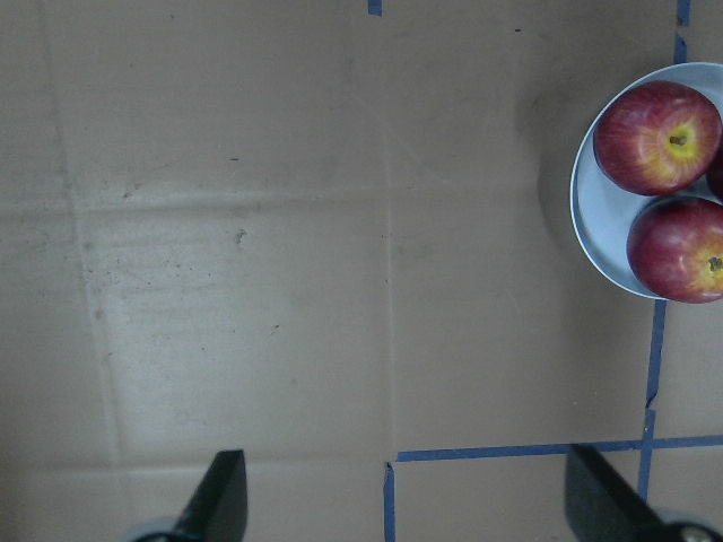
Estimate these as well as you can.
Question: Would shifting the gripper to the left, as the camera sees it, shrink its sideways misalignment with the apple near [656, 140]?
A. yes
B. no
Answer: B

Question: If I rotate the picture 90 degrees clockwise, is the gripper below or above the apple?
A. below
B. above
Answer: B

